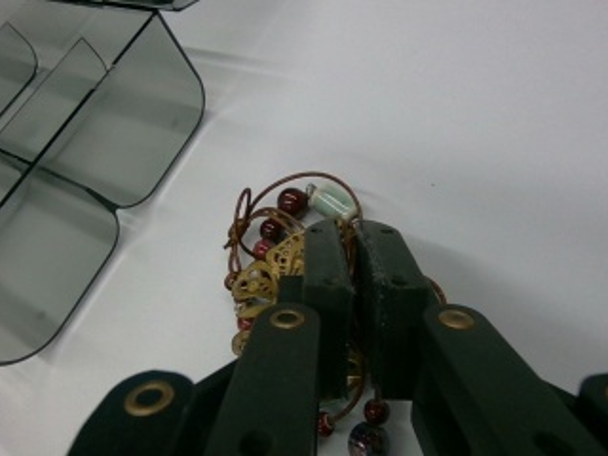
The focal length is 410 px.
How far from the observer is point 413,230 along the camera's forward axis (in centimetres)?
12.5

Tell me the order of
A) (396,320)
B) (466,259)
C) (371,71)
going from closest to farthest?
(396,320) → (466,259) → (371,71)

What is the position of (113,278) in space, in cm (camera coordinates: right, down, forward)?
(-6.9, 1.8, 15.0)

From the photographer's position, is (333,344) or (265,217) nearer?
(333,344)

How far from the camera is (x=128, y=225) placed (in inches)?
6.26

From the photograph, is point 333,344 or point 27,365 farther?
point 27,365

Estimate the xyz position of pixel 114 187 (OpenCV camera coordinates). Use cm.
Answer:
(-6.6, -1.4, 14.5)

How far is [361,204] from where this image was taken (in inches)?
5.30

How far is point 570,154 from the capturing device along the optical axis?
0.122 meters

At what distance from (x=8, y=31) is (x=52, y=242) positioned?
14.9 centimetres

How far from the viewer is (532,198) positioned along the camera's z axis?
0.392 feet

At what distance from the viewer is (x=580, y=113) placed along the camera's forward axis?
0.127m

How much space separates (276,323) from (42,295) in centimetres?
11.1

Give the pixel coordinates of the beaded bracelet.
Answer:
[291,249]

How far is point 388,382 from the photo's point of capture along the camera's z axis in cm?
7.2

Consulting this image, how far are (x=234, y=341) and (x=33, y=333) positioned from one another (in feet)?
0.264

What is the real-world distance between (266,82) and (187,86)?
0.033 meters

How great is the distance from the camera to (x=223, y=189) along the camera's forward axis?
0.505 feet
